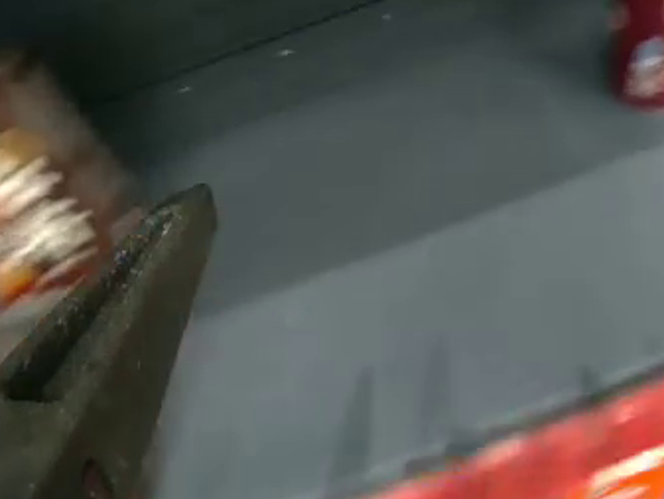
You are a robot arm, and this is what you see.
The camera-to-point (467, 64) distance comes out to 442 mm.
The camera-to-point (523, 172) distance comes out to 380 mm.
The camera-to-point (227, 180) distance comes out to 433 mm.
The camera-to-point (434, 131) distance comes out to 416 mm.
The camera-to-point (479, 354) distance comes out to 316 mm.
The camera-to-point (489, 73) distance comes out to 433 mm.
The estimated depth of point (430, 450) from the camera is 291 mm.
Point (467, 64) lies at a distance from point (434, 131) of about 63 mm.
